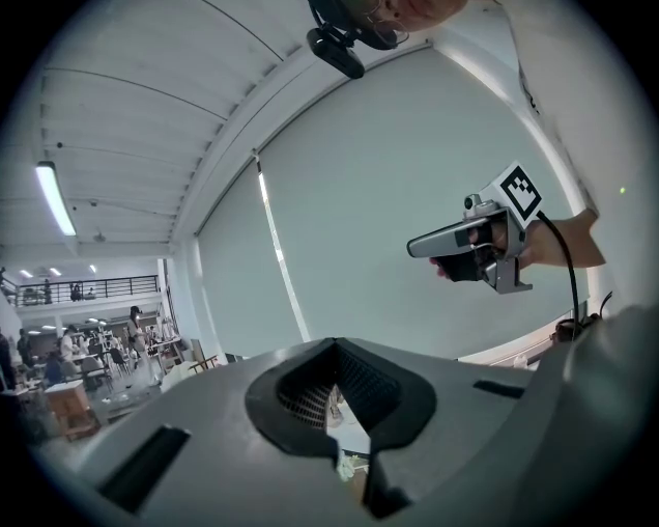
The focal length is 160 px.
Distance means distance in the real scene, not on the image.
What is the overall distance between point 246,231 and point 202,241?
1112mm

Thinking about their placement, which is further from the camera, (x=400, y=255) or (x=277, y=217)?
(x=277, y=217)

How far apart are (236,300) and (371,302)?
1313mm

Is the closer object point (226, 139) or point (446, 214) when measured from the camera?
point (446, 214)

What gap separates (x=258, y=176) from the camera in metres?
1.148

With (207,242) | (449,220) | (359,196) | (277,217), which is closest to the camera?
(449,220)

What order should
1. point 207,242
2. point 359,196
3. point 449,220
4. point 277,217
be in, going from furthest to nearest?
1. point 207,242
2. point 277,217
3. point 359,196
4. point 449,220

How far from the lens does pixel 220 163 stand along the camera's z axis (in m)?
1.150

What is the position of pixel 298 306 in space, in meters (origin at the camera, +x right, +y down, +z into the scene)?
(-0.209, 0.295, 1.040)

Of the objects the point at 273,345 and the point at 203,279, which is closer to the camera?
the point at 273,345

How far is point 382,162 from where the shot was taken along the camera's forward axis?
71.1 centimetres

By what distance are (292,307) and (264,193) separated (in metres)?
0.898

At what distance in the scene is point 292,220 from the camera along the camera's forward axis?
100.4 cm

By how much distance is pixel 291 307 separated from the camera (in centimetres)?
106.5

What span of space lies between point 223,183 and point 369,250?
159.5 centimetres

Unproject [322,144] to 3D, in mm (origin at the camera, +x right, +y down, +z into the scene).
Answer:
(-44, -755, 850)

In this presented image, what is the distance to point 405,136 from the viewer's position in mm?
639

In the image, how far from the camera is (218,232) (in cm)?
152.6

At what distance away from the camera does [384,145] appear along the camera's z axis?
69.5cm

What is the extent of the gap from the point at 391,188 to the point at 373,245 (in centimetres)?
30.5

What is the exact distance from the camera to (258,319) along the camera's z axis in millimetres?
1263

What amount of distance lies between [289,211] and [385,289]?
2.570 ft

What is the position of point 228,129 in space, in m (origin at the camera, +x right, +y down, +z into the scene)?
(-0.841, -1.109, 0.916)
